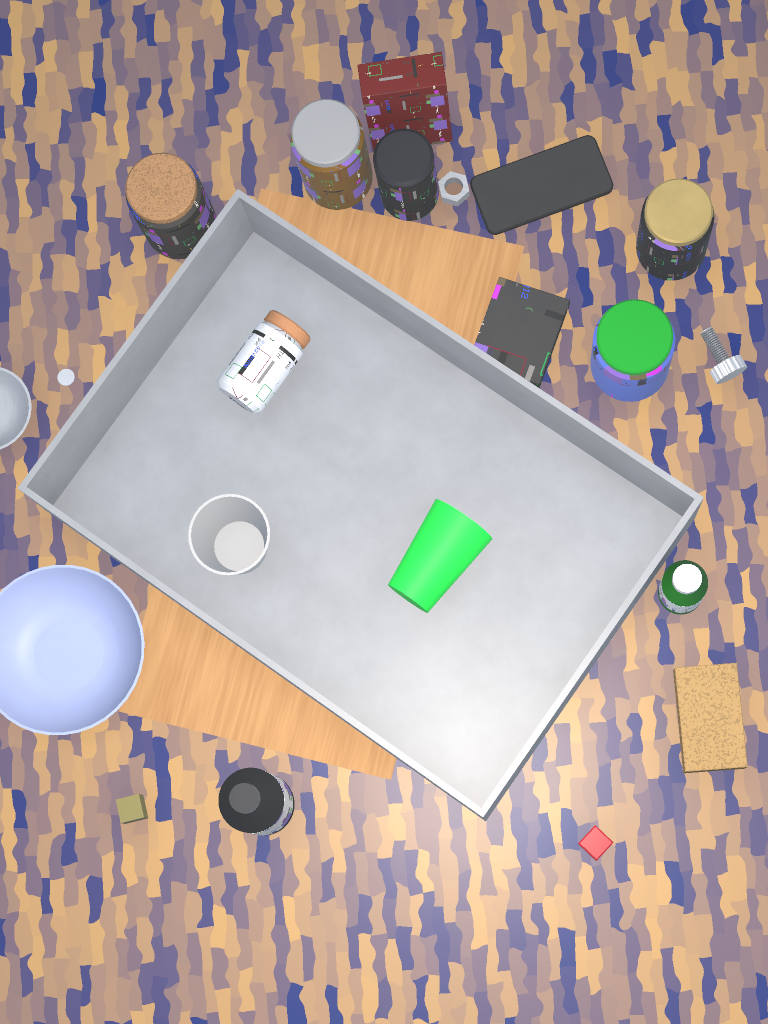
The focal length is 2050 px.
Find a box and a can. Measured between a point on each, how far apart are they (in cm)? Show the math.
Box: pixel (522, 328), depth ≈ 226.4 cm
Can: pixel (406, 174), depth ≈ 220.0 cm
Offset in the image plane ≈ 20.5 cm
Depth offset = 226.4 - 220.0 = 6.4 cm
Total distance = sqrt(offset in the image plane^2 + depth offset^2) = sqrt(20.5^2 + 6.4^2) = 21.5 cm
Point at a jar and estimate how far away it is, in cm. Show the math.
Pixel: (169, 204)
Edges: (138, 223), (202, 185)
Apparent size = sqrt((202 - 138)^2 + (223 - 185)^2) = 74 px
Physical size ≈ 8.0 cm
Distance = focal length * physical size / apparent size = 2050 * 8.0 / 74 = 221.6 cm
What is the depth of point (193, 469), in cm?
228.0
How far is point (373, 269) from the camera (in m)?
2.310
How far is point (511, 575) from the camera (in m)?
2.232
